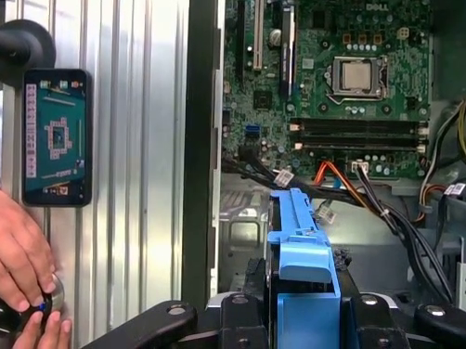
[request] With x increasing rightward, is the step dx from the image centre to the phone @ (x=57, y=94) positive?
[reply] no
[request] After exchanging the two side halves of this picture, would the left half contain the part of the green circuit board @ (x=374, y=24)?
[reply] yes
